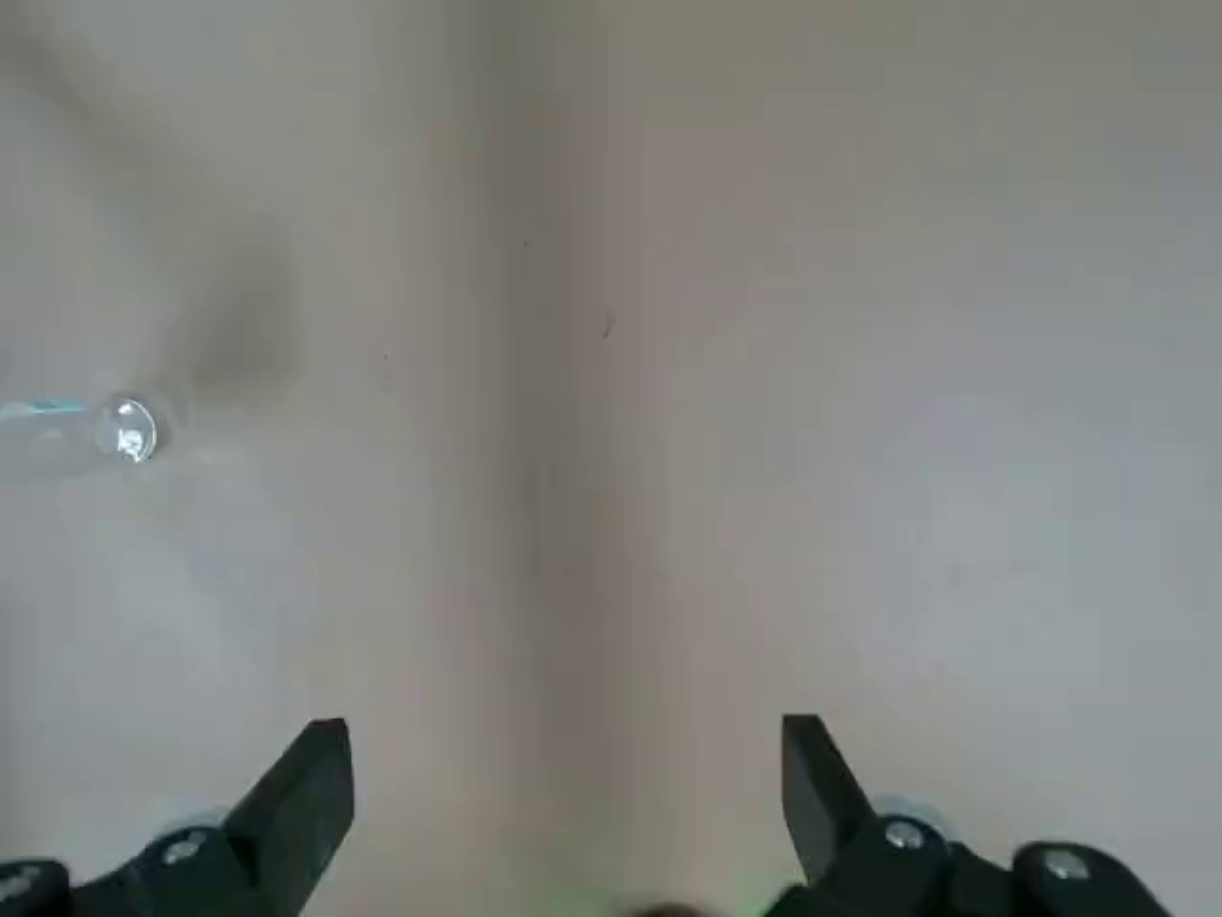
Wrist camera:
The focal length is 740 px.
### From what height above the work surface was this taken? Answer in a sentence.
The camera is 25.4 inches above the work surface.

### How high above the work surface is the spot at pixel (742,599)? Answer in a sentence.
Relative to the work surface, the height of the spot at pixel (742,599) is 0.0 inches.

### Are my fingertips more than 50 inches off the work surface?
nope

